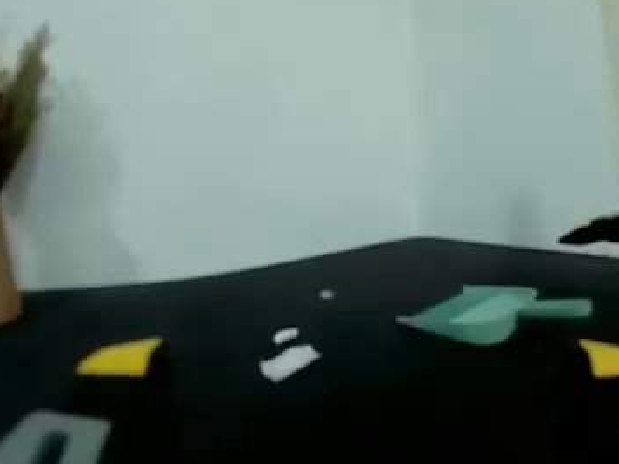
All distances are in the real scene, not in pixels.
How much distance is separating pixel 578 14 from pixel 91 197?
0.989m

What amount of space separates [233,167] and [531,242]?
2.100ft

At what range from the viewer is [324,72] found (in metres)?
0.720

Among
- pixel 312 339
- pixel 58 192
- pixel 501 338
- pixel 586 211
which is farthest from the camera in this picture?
pixel 586 211

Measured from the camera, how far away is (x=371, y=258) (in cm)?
72.6

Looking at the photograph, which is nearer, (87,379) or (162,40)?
(87,379)

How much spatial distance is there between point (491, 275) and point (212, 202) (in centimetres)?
48.8

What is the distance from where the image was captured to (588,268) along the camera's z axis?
50.5cm

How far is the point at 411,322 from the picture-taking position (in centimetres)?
38.9

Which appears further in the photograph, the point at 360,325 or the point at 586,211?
the point at 586,211

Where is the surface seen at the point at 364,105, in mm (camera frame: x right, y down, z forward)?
(121, -288, 792)

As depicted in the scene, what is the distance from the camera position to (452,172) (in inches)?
33.24

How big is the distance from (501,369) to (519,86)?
66.1 centimetres

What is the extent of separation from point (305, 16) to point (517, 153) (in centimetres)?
55.5

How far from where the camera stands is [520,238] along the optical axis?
0.721 m

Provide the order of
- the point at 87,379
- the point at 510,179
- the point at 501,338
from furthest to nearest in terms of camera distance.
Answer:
the point at 510,179 → the point at 501,338 → the point at 87,379

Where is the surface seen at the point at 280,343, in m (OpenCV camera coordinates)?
(-0.032, 0.117, 0.372)

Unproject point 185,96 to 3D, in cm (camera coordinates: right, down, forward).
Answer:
(-21.8, -21.9, 56.6)

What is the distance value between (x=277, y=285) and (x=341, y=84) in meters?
0.456

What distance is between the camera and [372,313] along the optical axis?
0.441 meters

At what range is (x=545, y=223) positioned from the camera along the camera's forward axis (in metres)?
0.669

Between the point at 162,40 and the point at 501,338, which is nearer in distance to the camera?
the point at 501,338

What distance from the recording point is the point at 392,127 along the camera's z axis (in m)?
0.850
